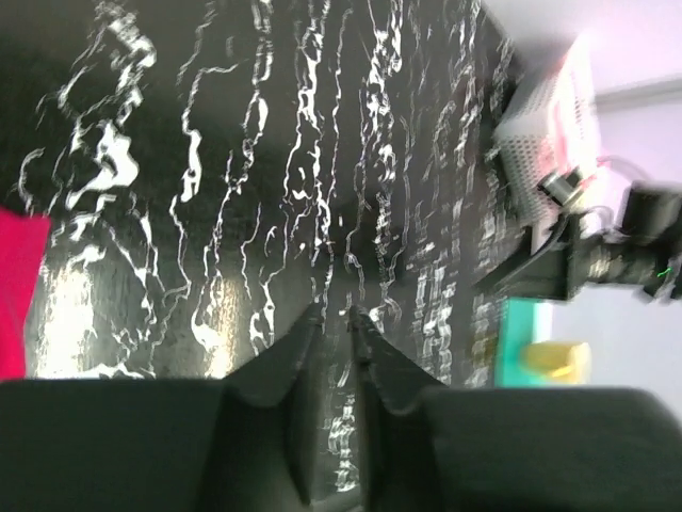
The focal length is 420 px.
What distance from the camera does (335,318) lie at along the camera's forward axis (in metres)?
0.430

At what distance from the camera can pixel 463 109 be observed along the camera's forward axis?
2.059 ft

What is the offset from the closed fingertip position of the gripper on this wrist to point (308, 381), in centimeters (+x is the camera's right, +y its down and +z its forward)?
(-0.6, 0.8, -5.6)

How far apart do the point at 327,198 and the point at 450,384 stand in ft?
1.215

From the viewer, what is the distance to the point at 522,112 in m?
0.696

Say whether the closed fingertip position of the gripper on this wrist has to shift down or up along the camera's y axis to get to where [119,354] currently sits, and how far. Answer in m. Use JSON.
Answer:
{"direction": "down", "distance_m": 0.043}

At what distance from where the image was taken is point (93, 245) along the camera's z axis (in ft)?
0.848

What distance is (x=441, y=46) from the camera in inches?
22.62

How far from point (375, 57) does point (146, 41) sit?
265 mm

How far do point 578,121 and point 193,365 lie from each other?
2.537ft

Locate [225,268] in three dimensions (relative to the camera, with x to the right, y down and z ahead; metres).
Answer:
(-0.093, 0.007, 0.331)

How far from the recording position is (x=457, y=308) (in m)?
0.637

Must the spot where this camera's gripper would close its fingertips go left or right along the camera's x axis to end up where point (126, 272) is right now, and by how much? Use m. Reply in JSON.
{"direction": "left", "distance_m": 0.142}

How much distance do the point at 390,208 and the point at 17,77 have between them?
36.0 cm

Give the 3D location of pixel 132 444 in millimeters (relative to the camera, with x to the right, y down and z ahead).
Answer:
(-16, 14, 31)

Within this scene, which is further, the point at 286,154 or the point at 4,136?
the point at 286,154

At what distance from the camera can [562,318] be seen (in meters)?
0.938

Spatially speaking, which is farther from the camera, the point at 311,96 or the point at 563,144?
the point at 563,144

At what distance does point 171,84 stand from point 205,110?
0.096ft

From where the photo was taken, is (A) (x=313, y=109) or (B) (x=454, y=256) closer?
(A) (x=313, y=109)

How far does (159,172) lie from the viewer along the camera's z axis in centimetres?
28.8

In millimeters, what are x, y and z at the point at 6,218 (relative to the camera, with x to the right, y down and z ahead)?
(-181, -23, 222)

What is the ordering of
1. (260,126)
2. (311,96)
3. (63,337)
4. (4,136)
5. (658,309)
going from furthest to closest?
(658,309), (311,96), (260,126), (63,337), (4,136)

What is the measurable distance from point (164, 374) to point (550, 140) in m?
0.684

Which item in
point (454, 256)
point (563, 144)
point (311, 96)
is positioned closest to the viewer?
point (311, 96)

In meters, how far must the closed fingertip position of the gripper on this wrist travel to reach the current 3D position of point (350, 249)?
0.296

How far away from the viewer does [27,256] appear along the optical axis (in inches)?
8.87
